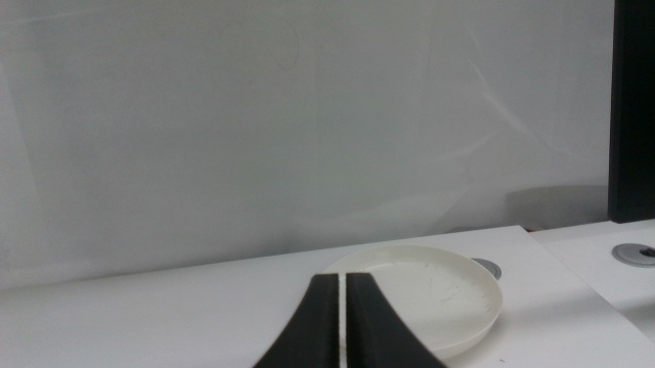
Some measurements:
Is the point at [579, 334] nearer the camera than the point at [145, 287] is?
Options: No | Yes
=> Yes
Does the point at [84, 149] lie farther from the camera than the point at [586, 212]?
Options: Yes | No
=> No
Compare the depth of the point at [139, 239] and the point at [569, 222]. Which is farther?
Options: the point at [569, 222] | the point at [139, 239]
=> the point at [569, 222]
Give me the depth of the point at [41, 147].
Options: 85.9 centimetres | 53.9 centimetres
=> 53.9 centimetres
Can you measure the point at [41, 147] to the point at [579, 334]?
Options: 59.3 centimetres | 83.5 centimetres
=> 59.3 centimetres
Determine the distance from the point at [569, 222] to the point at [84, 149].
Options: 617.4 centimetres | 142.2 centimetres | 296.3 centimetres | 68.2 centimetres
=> 68.2 centimetres
